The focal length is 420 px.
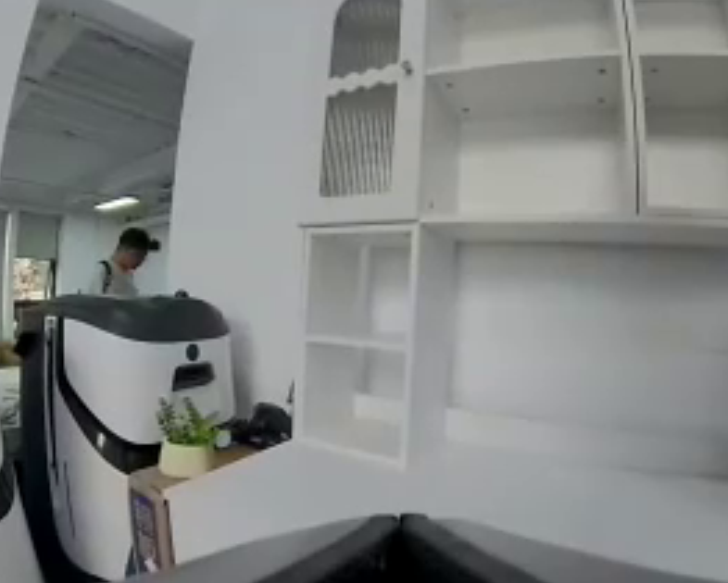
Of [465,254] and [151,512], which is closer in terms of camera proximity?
[151,512]

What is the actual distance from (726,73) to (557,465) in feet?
2.881

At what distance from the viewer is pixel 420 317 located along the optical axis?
82.9cm

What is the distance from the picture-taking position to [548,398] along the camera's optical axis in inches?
36.69

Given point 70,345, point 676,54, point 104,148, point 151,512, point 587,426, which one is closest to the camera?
point 676,54

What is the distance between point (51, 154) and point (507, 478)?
5.023 metres

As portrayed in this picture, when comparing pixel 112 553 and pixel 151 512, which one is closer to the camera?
pixel 151 512

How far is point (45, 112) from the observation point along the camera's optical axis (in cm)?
287.8

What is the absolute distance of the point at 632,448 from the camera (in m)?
0.791

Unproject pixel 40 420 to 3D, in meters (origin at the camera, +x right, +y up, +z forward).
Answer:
(-1.000, -0.383, 1.089)

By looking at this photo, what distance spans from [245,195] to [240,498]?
1175 mm

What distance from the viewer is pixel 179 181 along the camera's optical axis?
1.842 m

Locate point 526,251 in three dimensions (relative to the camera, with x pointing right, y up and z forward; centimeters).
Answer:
(39.7, 10.2, 98.4)

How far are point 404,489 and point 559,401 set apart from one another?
1.493ft

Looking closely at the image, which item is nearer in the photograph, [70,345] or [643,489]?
[643,489]

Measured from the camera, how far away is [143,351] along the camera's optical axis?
106.7 cm

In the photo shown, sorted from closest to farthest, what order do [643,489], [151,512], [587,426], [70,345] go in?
[643,489], [151,512], [587,426], [70,345]

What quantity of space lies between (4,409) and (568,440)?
220.5 centimetres

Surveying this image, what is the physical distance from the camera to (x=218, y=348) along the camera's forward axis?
4.328 feet

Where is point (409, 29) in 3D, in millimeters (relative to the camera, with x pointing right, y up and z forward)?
(92, 569, 827)

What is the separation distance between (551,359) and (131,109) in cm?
340.8

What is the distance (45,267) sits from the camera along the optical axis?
19.024 ft

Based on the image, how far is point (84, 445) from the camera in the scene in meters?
1.010
